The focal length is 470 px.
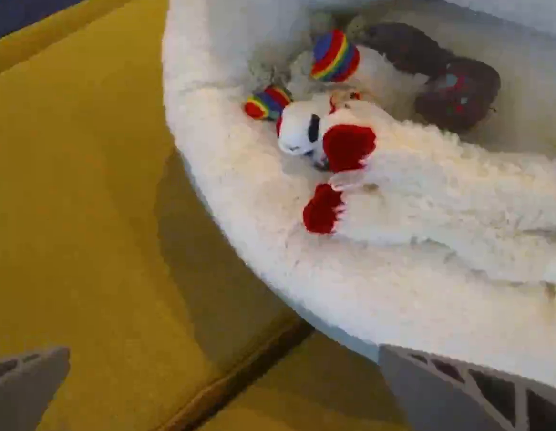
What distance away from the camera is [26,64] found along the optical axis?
2.062 feet

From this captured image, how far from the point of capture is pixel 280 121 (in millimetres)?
322

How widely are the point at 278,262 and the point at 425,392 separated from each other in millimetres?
205

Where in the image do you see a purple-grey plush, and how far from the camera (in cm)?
(436, 68), 35.5 cm

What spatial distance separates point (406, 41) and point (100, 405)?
38.2cm

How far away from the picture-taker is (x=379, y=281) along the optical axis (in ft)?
0.896

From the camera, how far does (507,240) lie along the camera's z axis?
254mm

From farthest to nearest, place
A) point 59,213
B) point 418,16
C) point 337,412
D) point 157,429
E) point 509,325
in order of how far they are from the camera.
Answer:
point 59,213, point 418,16, point 157,429, point 337,412, point 509,325

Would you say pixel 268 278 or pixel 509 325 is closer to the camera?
pixel 509 325

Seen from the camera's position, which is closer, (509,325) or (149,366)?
(509,325)

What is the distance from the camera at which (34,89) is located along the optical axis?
1.908 ft

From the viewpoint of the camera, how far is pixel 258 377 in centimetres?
39.6

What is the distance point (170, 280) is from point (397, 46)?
0.900 ft

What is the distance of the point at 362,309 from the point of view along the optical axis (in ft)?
0.902

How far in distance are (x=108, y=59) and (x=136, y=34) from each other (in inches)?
2.68

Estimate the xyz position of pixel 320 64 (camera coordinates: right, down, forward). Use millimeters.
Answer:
(28, -98, 301)

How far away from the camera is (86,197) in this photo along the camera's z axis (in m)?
0.466

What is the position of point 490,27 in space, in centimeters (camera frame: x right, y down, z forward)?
(17.6, -15.4, 37.9)
